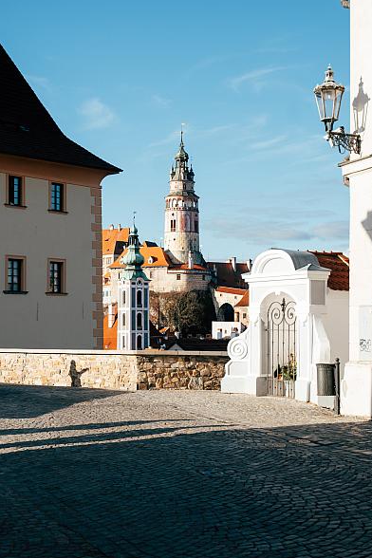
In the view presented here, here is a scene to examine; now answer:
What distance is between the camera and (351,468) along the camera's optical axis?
8.87 m

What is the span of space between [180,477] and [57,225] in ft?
73.7

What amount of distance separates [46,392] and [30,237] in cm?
1077

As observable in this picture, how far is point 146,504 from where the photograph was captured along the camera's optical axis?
291 inches

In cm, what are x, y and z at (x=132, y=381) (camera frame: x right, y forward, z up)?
(-132, 2015, -251)

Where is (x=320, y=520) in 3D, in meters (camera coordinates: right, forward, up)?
(1.09, 6.68, -1.97)

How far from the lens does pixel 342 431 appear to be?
12.0 m

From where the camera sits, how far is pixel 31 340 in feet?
95.8

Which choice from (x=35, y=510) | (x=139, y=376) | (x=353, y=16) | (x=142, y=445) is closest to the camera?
(x=35, y=510)

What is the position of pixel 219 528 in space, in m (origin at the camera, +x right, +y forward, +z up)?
(0.27, 6.51, -1.98)

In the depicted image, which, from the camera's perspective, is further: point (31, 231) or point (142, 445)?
point (31, 231)

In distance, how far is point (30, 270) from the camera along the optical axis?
2938 centimetres

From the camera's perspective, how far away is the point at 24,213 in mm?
29130

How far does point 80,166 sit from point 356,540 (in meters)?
25.5

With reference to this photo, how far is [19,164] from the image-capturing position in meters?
28.8

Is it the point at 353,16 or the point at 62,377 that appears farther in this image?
the point at 62,377

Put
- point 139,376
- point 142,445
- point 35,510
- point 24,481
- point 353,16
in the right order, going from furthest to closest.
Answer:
1. point 139,376
2. point 353,16
3. point 142,445
4. point 24,481
5. point 35,510

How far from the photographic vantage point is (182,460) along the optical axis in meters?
9.51

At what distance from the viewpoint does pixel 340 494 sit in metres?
7.58

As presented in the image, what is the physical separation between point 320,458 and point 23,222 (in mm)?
21333

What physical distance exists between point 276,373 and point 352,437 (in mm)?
6827

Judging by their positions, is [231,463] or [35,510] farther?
[231,463]

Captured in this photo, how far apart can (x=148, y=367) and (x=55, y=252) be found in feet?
36.6
